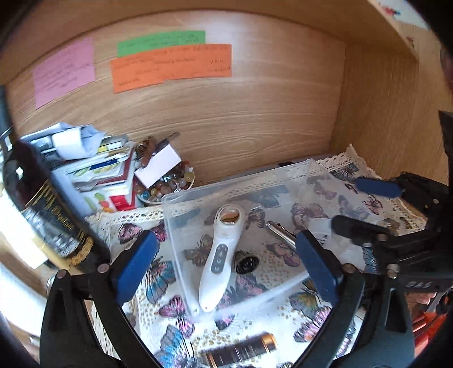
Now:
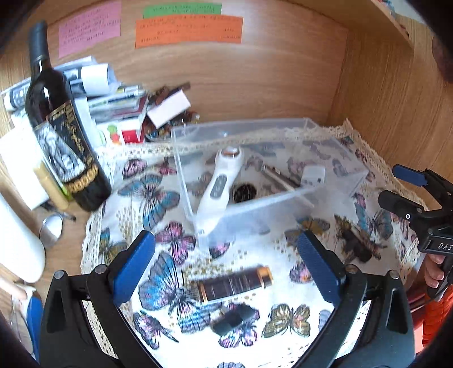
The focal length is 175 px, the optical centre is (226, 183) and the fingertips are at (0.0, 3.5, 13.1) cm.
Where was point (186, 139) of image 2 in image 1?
[180, 200]
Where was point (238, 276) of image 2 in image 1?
[244, 346]
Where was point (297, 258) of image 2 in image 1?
[301, 320]
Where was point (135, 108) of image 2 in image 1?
[120, 175]
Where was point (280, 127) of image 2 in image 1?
[281, 168]
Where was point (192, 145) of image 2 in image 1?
[188, 205]
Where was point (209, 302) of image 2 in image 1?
[218, 367]
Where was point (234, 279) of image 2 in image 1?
[241, 349]
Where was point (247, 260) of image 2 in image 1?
[252, 329]
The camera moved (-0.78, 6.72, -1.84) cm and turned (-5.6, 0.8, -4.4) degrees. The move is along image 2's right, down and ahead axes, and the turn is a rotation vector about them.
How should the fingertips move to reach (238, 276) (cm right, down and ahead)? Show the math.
Match in image 1: (244, 346)
Lens distortion: too large to triangulate
Estimated depth ≈ 15.8 cm
Right of the camera ≈ 1.2 cm
Down from the camera ≈ 9.4 cm
From the fingertips = (right, down, depth) − fingertips = (1.2, 9.4, 15.8) − (0.0, 3.5, 13.1) = (1.2, 5.9, 2.7) cm
Between the fingers? no
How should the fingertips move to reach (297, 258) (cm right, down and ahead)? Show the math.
Match in image 1: (301, 320)
Lens distortion: too large to triangulate
Estimated depth ≈ 18.0 cm
Right of the camera ≈ 8.3 cm
Down from the camera ≈ 9.0 cm
From the fingertips = (right, down, depth) − fingertips = (8.3, 9.0, 18.0) − (0.0, 3.5, 13.1) = (8.3, 5.5, 4.9) cm
Between the fingers? no
